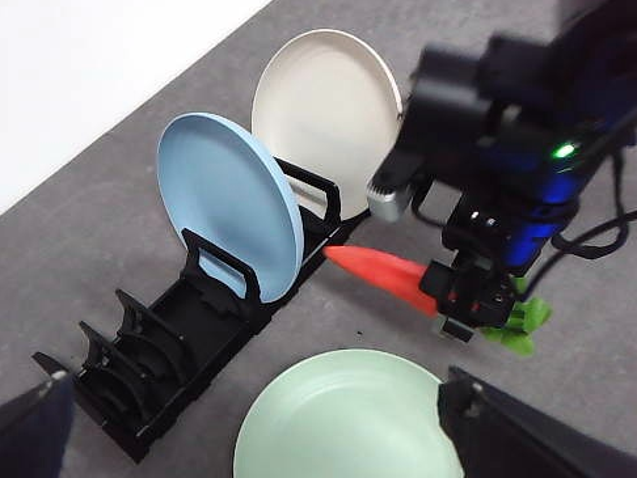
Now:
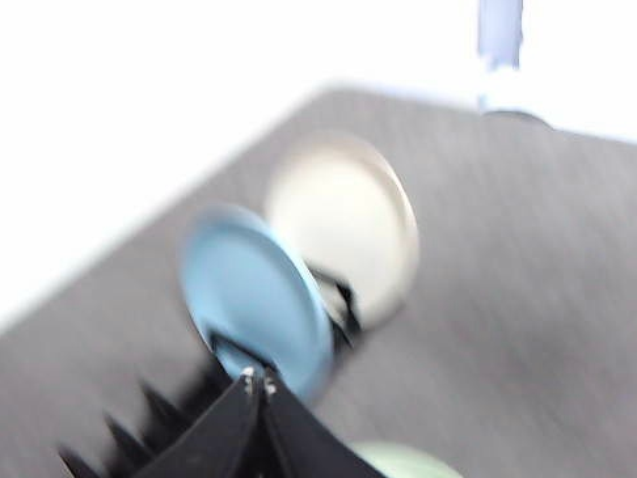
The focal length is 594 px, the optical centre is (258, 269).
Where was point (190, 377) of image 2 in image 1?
[170, 281]
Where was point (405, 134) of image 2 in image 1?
[409, 10]
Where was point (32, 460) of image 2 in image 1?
[15, 361]
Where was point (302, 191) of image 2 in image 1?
[286, 81]
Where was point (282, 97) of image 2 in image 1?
out of view
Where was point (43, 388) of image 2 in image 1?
[25, 290]
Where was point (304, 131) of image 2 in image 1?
[299, 7]
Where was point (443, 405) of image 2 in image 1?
hidden
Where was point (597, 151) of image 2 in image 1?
hidden
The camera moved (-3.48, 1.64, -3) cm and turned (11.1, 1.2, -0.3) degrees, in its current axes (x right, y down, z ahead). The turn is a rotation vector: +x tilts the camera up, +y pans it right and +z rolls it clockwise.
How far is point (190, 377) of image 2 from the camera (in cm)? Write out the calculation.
Match in image 1: (170, 281)
Lens distortion: small
Corrected for the turn = (170, 281) rotated by (-11.1, -1.2, 0.3) degrees = (155, 398)
Disparity in x = 155 - 190 = -35 px
Pixels from centre = 155 - 258 = -103 px
Depth = (focal length · move right - pixels from centre · move ahead) / disparity = (594 · (-3.48) - (-103) · (-3)) / (-35) = (-2067.12 - 309) / (-35) = -2376.12 / (-35) = 67.9 cm
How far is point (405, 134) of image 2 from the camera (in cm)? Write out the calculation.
Match in image 1: (409, 10)
Lens distortion: small
Corrected for the turn = (409, 10) rotated by (-11.1, -1.2, 0.3) degrees = (388, 139)
Disparity in x = 388 - 405 = -17 px
Pixels from centre = 388 - 258 = 130 px
Depth = (focal length · move right - pixels from centre · move ahead) / disparity = (594 · (-3.48) - 130 · (-3)) / (-17) = (-2067.12 - (-390)) / (-17) = -1677.12 / (-17) = 98.7 cm
